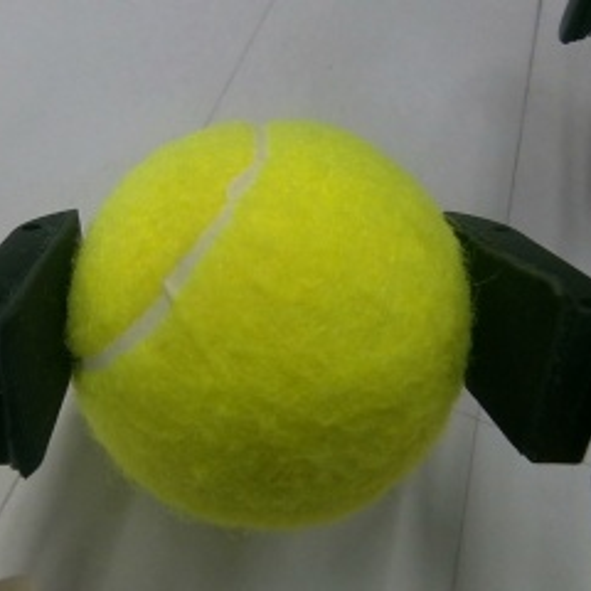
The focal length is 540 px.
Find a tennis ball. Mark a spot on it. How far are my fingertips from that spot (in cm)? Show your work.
Where the fingertips would meet: pixel (247, 272), depth ≈ 10.8 cm
Tennis ball: pixel (269, 301), depth ≈ 5.7 cm
Ahead = object depth - fingertip depth = 5.7 - 10.8 = -5.1 cm
Right of the fingertips ≈ 0.0 cm
Down from the fingertips ≈ 0.5 cm
Total distance = √(ahead² + right² + down²) = √((-5.1)² + 0.0² + 0.5²) = 5.1 cm
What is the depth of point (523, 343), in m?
0.074
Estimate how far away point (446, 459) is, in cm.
12.4
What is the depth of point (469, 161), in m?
0.167
